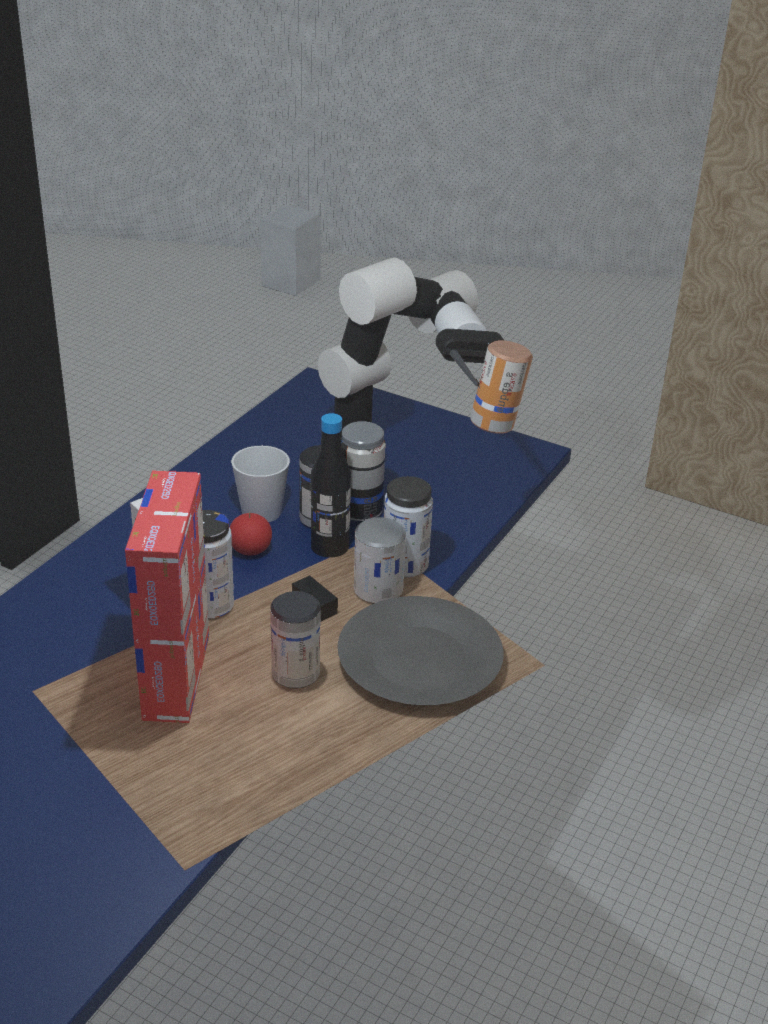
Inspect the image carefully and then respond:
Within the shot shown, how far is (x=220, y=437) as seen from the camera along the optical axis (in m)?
2.28

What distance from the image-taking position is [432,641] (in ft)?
6.03

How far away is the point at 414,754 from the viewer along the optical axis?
110.85 inches

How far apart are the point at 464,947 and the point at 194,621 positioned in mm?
1060

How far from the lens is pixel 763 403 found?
3.40m

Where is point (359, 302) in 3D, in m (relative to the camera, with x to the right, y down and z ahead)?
(-0.037, -0.320, 1.976)

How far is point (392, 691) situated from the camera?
5.698ft

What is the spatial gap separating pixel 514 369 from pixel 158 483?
532 millimetres

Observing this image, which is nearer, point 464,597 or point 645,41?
point 464,597

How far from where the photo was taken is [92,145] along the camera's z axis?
4851 millimetres

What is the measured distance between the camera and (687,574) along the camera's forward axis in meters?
3.39

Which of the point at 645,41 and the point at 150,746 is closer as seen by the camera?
the point at 150,746

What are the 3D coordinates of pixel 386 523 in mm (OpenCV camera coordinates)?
(4, 17, 1889)

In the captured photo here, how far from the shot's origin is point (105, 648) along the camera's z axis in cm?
180.8

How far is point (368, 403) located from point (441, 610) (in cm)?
42.6

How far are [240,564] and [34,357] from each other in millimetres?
1378
